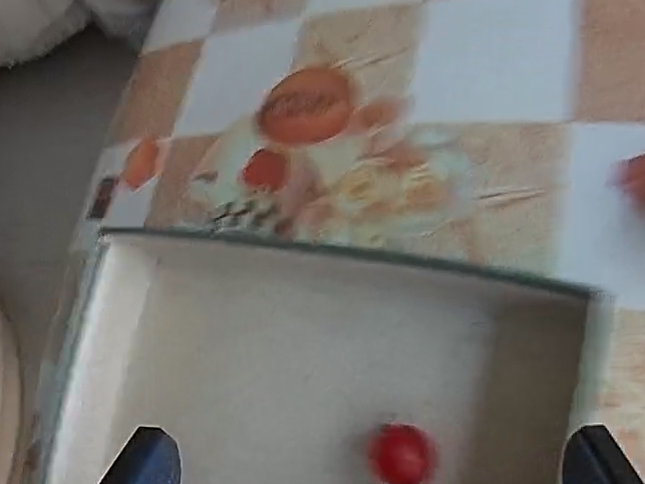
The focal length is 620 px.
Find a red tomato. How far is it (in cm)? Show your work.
Position in the image: (403, 454)
Endpoints: (369, 456), (435, 456)
Size in pixels = 435 - 369 = 66 px
True size: about 2.1 cm
Distance = focal length * true size / size in pixels = 620 * 2.1 / 66 = 19.7 cm
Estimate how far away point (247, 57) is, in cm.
28.9
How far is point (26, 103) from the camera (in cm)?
157.9
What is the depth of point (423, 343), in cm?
20.3
